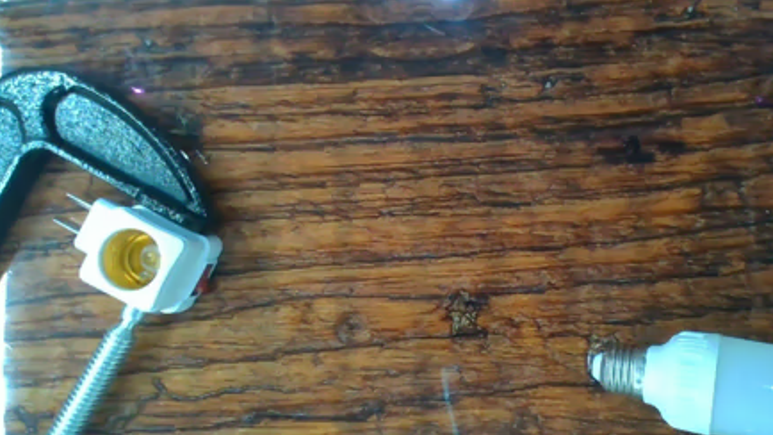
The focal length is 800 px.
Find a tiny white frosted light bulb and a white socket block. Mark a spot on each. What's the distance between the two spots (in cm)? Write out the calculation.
Tiny white frosted light bulb: at (715, 380), depth ≈ 37.5 cm
White socket block: at (187, 250), depth ≈ 38.3 cm
Offset across the image ≈ 25.6 cm
Depth offset = 38.3 - 37.5 = 0.8 cm
Total distance = √(offset across the image² + depth offset²) = √(25.6² + 0.8²) = 25.6 cm
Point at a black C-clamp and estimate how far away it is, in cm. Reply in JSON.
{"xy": [38, 114], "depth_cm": 40.6}
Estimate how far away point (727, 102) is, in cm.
42.8
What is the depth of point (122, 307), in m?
0.421
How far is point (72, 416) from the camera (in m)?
0.401
